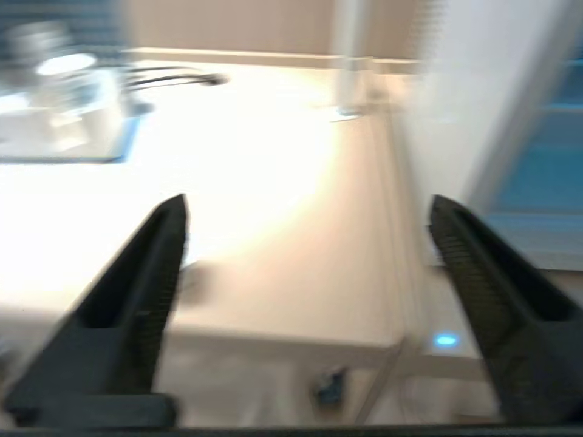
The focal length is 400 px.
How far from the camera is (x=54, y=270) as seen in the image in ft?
1.77

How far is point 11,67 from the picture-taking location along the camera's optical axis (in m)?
0.70

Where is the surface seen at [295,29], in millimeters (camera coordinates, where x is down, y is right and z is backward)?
(-434, 8, -908)

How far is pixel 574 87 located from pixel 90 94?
28.62 inches

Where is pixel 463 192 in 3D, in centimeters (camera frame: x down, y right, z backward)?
(-3.0, 19.3, -45.1)

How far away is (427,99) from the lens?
59.3 cm

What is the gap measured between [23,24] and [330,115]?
574 millimetres

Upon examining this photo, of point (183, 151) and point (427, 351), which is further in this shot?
point (183, 151)

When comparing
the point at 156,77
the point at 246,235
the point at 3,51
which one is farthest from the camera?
the point at 156,77

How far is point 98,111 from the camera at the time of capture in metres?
0.63

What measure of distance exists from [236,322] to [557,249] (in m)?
0.42

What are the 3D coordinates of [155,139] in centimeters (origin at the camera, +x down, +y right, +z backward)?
(-15.3, -26.4, -75.3)

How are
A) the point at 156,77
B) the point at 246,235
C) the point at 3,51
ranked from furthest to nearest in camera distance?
1. the point at 156,77
2. the point at 3,51
3. the point at 246,235

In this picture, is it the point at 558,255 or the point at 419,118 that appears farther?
the point at 419,118

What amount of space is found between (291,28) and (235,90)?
19.5 cm

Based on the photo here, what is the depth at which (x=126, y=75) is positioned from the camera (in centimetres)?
69.9

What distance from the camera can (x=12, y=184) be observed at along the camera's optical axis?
26.00 inches

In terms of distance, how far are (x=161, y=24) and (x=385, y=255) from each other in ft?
2.48

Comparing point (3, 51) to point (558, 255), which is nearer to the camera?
point (558, 255)

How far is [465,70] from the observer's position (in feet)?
1.49

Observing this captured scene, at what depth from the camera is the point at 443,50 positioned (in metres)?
0.53

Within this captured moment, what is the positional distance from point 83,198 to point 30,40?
0.29 m

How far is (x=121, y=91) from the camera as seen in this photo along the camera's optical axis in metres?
0.68
